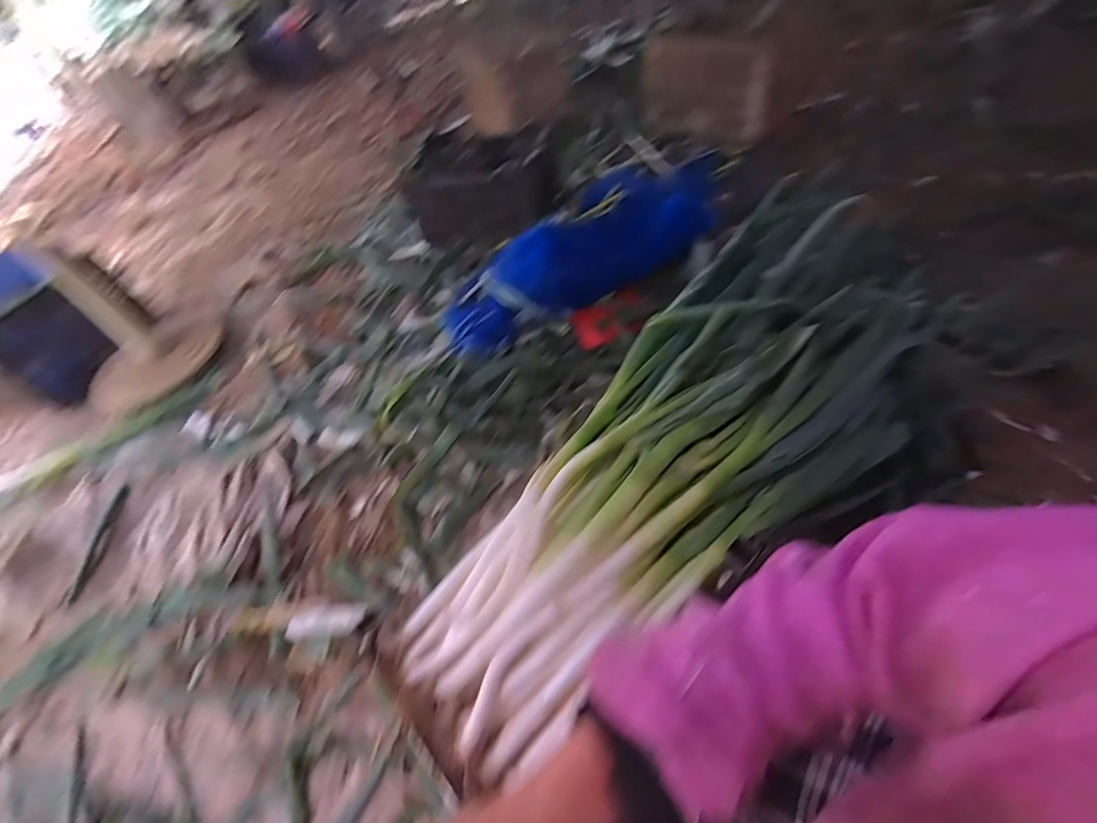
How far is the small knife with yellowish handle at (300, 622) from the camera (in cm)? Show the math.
Edge pixels: (232, 623), (364, 622)
Real size ~ 26.1 cm
Size in pixels = sqrt((364 - 232)**2 + (623 - 622)**2) = 132 px
Focal length ~ 470 px
Depth = focal length * real size / size in pixels = 470 * 26.1 / 132 = 92.9 cm
